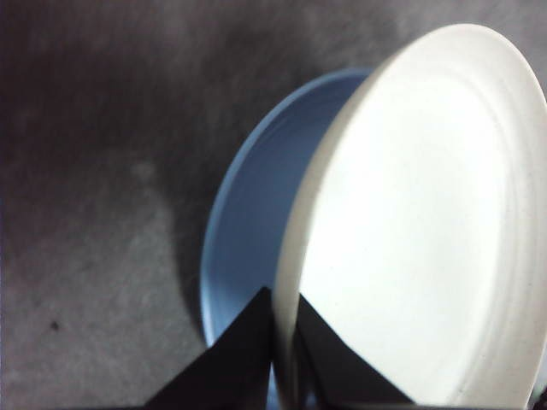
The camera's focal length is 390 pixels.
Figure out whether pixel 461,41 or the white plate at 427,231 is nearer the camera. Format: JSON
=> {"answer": "pixel 461,41"}
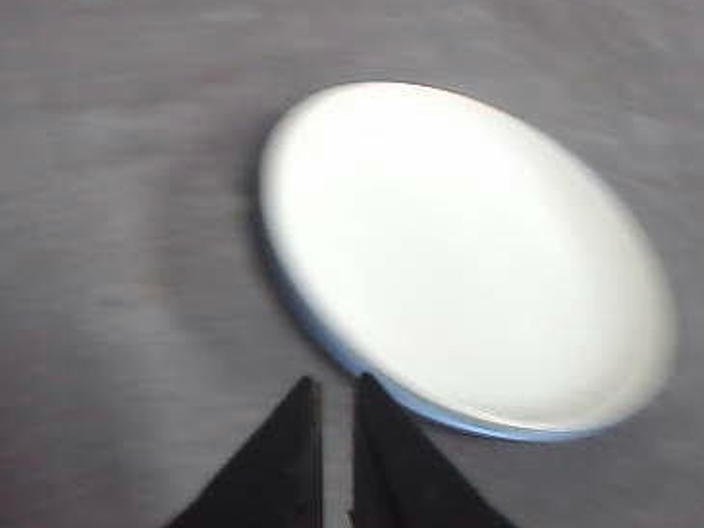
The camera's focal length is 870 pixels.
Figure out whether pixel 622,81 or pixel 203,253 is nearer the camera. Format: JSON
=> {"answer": "pixel 203,253"}
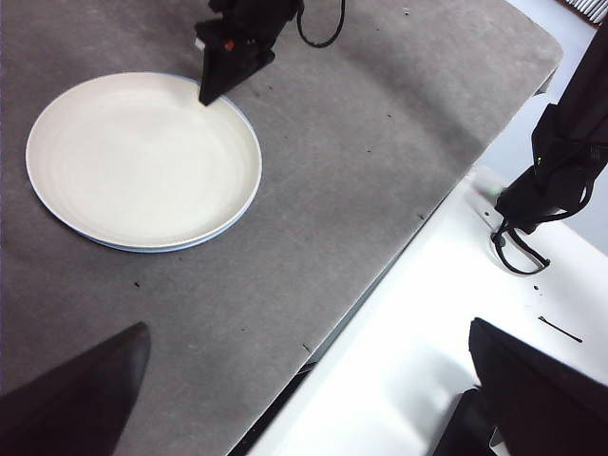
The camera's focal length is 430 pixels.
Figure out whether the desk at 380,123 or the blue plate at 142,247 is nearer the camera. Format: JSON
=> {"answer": "blue plate"}
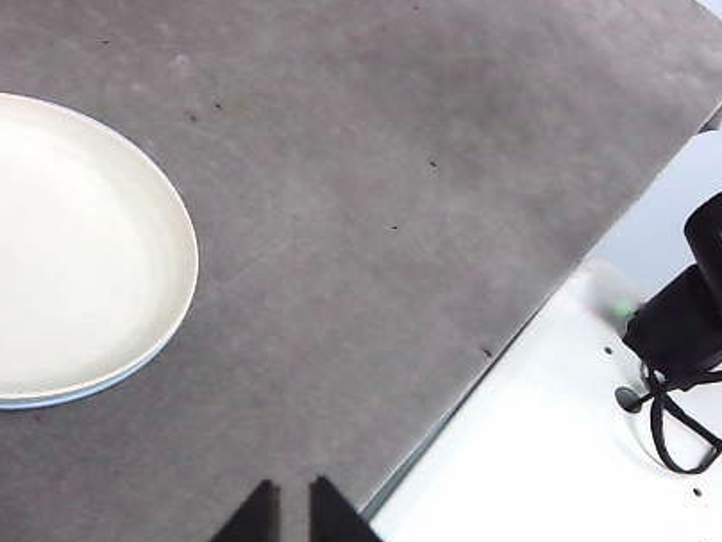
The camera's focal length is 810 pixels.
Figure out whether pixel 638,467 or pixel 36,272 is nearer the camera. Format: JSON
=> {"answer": "pixel 36,272"}
